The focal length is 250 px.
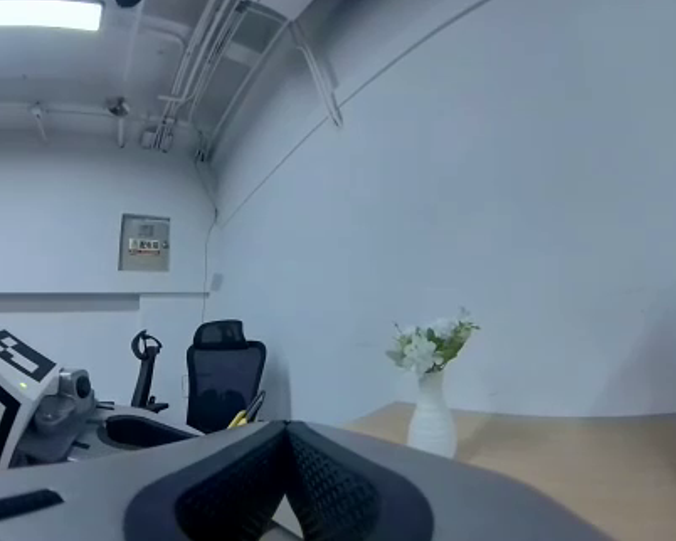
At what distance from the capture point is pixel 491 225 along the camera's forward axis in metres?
0.74

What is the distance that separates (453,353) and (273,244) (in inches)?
53.66

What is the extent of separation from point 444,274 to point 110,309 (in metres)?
2.51

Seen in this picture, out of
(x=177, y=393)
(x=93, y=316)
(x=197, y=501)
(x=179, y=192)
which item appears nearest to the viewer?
(x=197, y=501)

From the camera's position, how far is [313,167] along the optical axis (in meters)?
1.36

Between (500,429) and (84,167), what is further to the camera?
(84,167)

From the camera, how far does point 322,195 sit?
4.259ft

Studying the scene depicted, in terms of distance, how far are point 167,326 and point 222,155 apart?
1830 mm

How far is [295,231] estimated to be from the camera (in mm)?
1445

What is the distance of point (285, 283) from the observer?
4.896 ft

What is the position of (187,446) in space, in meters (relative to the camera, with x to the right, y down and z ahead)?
(-0.049, 0.059, 0.063)

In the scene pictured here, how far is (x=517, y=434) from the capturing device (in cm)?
50.5

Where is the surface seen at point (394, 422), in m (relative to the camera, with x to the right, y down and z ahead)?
(0.189, 0.464, 0.704)

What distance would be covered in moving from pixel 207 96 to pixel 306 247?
188.9 centimetres

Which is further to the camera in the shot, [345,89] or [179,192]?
[179,192]

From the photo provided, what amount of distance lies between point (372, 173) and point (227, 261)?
1.58 meters

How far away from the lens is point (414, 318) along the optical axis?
0.91 meters

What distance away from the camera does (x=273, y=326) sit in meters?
1.56

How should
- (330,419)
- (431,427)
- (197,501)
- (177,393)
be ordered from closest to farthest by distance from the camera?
1. (197,501)
2. (431,427)
3. (330,419)
4. (177,393)

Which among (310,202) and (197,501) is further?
(310,202)

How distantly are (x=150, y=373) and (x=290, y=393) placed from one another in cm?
82.0

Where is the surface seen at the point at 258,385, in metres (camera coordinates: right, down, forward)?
(-0.425, 0.627, 1.236)

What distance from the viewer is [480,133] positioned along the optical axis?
2.489ft
